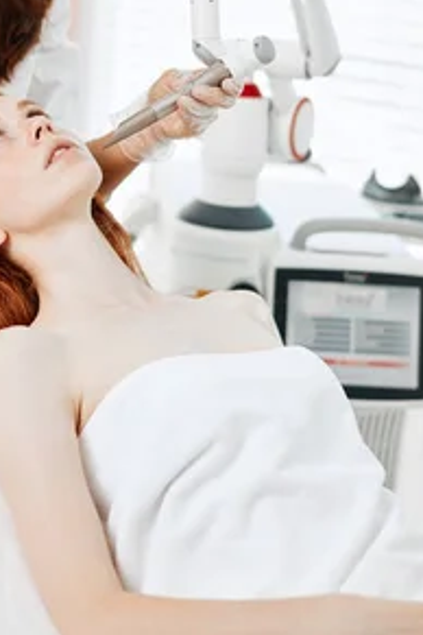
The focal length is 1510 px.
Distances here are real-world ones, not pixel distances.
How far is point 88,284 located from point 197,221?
0.69 metres

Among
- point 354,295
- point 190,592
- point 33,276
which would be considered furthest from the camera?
point 354,295

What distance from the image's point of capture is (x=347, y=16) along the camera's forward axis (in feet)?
10.9

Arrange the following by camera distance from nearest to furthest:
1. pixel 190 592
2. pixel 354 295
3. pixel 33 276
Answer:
1. pixel 190 592
2. pixel 33 276
3. pixel 354 295

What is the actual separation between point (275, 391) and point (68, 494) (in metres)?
0.22

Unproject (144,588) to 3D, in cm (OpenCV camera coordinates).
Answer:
(-6, 23, 128)

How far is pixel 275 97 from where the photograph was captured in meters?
2.20

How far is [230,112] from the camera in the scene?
7.01 feet

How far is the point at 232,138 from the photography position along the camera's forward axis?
2.14 m

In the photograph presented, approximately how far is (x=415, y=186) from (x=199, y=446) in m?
1.45

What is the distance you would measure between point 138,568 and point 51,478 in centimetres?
11

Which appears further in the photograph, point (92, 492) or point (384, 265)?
point (384, 265)

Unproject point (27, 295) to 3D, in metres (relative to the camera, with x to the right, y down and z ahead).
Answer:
(-0.19, -0.02, 1.52)

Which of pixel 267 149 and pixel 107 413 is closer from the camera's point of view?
pixel 107 413

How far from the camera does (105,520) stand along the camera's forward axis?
132cm

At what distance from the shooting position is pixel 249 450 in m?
1.31

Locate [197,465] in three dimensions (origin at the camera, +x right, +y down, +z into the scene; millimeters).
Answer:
(-12, 125, 1292)

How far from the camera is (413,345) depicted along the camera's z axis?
209 cm

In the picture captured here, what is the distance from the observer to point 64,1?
1.94 meters

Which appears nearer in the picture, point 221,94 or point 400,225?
point 221,94

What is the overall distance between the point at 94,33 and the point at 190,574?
8.22ft

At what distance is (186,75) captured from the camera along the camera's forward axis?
1.64 m

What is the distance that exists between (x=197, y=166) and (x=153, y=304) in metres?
1.00
